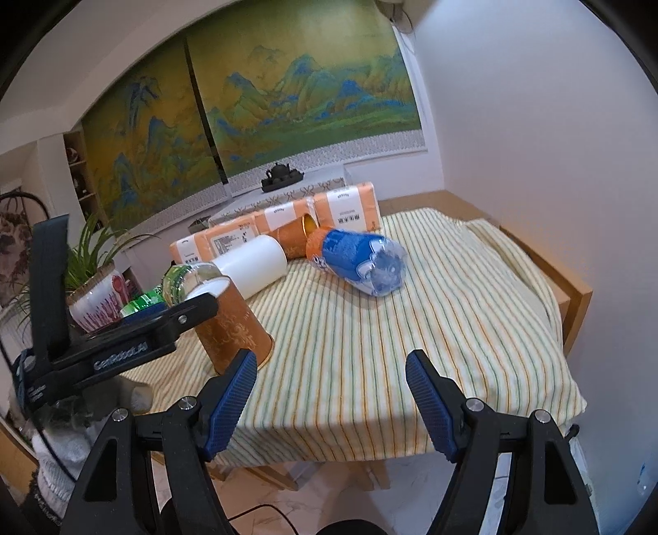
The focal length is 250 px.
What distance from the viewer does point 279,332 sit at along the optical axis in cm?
27.6

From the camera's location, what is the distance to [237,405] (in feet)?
0.280

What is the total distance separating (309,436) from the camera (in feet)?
0.585

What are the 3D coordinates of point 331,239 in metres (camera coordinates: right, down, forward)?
(0.001, -0.055, 0.307)

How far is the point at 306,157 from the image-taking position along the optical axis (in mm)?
1621

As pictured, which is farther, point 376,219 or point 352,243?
point 376,219

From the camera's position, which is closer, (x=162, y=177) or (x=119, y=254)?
(x=162, y=177)

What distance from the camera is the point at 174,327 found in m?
0.132

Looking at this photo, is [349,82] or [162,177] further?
[162,177]

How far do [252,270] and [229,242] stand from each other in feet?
0.589

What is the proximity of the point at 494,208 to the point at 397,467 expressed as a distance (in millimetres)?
1233

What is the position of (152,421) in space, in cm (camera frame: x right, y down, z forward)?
(-6.1, 4.6, 6.1)

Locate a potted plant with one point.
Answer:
[97,296]

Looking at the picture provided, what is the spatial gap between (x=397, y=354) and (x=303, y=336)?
101 millimetres

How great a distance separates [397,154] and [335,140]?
44.1 centimetres

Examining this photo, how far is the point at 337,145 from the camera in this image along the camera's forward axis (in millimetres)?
1570

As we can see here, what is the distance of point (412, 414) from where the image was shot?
0.524 feet

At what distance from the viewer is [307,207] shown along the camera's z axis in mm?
437
